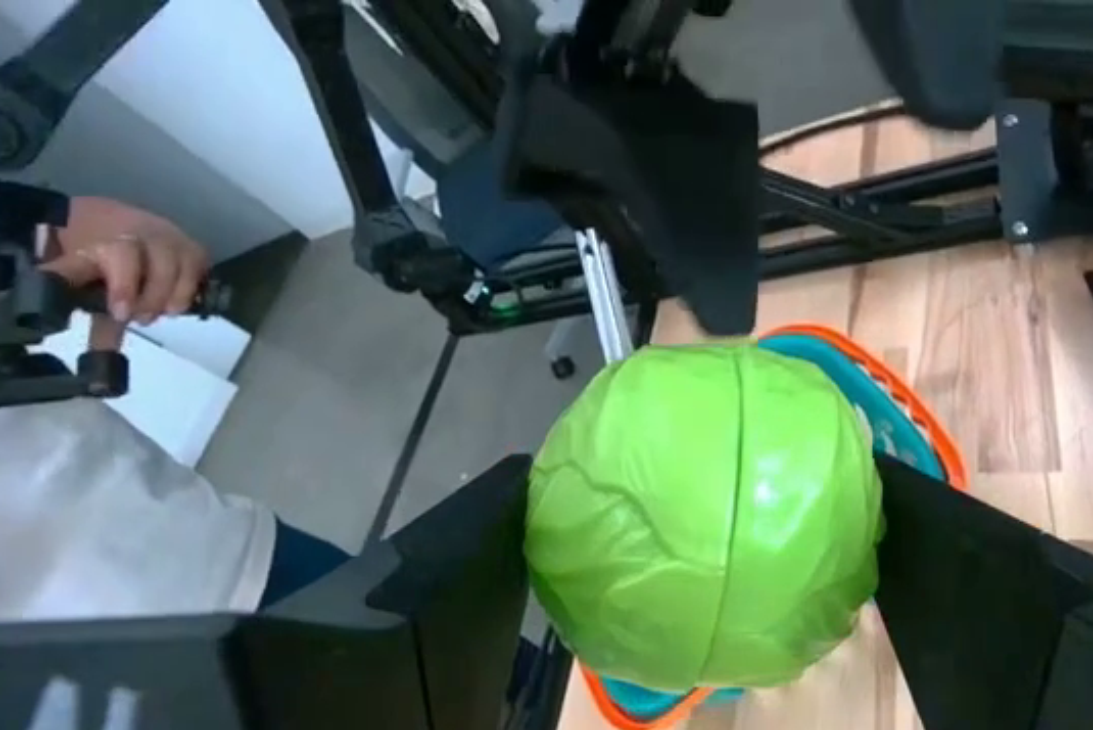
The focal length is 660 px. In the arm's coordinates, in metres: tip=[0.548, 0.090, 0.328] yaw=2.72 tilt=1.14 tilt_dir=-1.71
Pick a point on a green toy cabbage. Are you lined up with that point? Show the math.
Green toy cabbage: at (707, 514)
Spot straight below the gripper: (702, 482)
Offset right in the image ≈ 0.010 m
Offset up in the image ≈ -0.017 m
Image right, in the arm's axes = (cos(yaw), sin(yaw)) = (cos(2.72), sin(2.72)) = (-0.912, 0.409)
Image up, in the arm's axes = (-sin(yaw), cos(yaw)) = (-0.409, -0.912)
Move = offset right × image right + offset up × image up = 0.010 × (-0.912, 0.409) + (-0.017) × (-0.409, -0.912) = (-0.002, 0.020) m
Goal = tip + move = (0.548, 0.090) + (-0.002, 0.020) = (0.546, 0.110) m
Length of the move = √((-0.002)² + 0.020²) = 0.02010 m
Lined up (within 0.02 m)? 0.02010 ≥ 0.02, so no
